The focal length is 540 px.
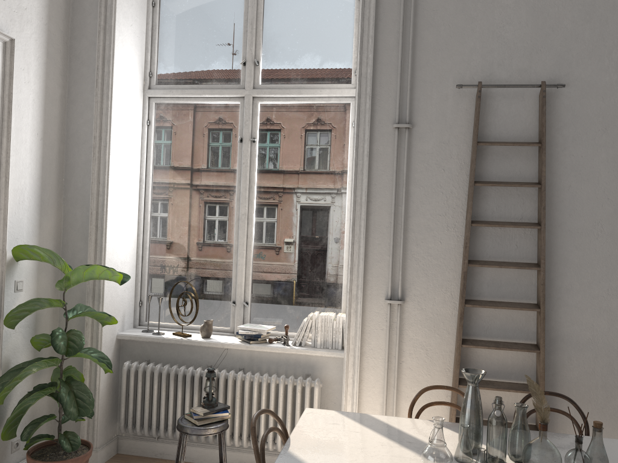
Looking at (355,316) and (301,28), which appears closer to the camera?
(355,316)

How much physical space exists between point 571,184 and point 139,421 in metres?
3.43

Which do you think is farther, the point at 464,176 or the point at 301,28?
the point at 301,28

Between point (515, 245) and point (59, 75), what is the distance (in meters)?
3.39

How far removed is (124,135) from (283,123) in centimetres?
123

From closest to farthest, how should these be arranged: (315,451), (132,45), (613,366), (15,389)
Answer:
(315,451) → (613,366) → (15,389) → (132,45)

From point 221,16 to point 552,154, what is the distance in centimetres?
273

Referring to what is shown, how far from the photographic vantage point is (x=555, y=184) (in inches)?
133

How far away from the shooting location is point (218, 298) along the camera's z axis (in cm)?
430

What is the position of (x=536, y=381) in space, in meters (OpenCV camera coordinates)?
(1.44, 0.92, 3.38)

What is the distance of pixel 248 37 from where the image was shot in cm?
422

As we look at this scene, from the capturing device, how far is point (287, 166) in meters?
4.21

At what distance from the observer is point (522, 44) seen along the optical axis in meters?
3.43

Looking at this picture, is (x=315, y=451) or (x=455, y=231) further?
(x=455, y=231)

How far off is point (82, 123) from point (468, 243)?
113 inches

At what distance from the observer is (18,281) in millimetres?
3554

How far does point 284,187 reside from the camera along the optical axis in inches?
166

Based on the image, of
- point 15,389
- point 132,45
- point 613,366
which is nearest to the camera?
point 613,366

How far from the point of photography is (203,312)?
4326 mm

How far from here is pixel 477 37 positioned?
3.47 metres

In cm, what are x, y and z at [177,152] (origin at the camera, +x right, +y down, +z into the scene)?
(-107, -69, 437)

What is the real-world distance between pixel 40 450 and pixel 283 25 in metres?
3.52

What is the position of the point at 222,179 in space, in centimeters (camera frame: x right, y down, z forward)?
(-70, -45, 430)
